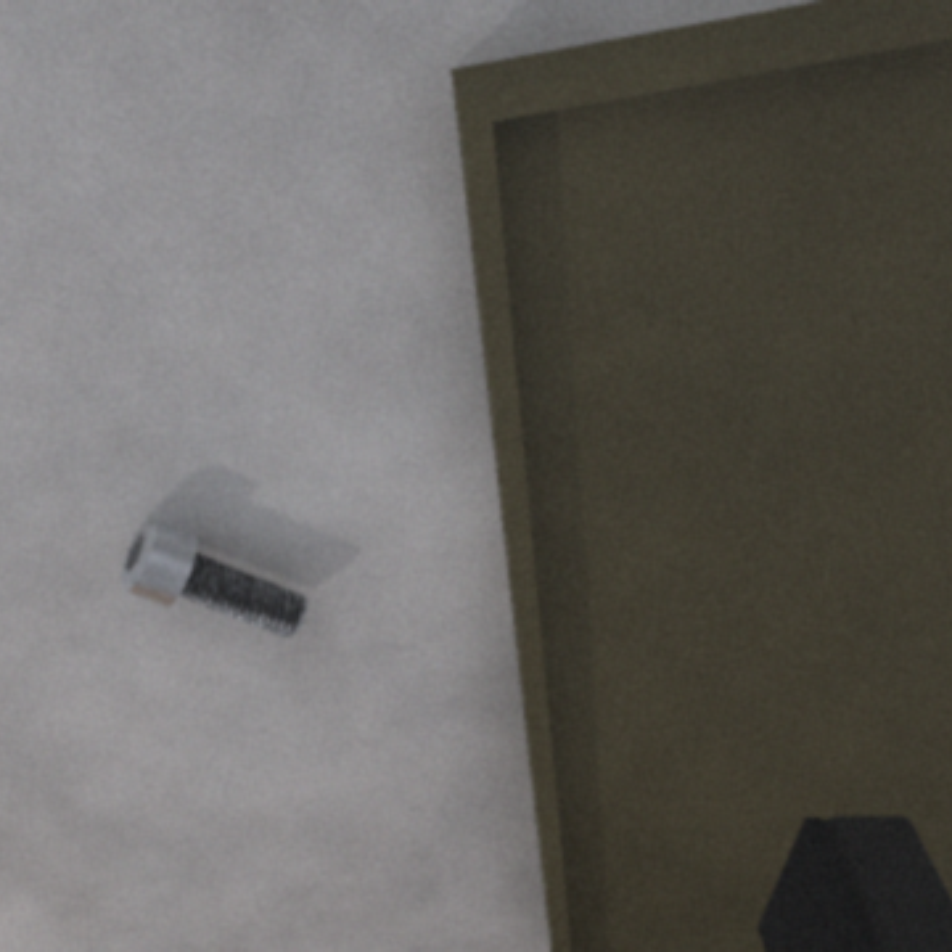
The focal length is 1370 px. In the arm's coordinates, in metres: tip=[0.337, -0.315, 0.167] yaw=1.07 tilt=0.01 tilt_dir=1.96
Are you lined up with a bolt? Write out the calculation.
Bolt: pixel (210, 580)
Going straight down, the gripper lands at: (309, 215)
Gap right in the image ≈ -0.017 m
Gap up in the image ≈ -0.077 m
Image right, in the arm's axes = (cos(yaw), sin(yaw)) = (cos(1.07), sin(1.07)) = (0.480, 0.877)
Image up, in the arm's axes = (-sin(yaw), cos(yaw)) = (-0.877, 0.480)
Move = gap right × image right + gap up × image up = -0.017 × (0.480, 0.877) + (-0.077) × (-0.877, 0.480) = (0.059, -0.052) m
New position = tip + move = (0.337, -0.315) + (0.059, -0.052) = (0.396, -0.367) m
Length of the move = √(0.059² + (-0.052)²) = 0.079 m
Lined up (within 0.02 m)? 0.079 ≥ 0.02, so no
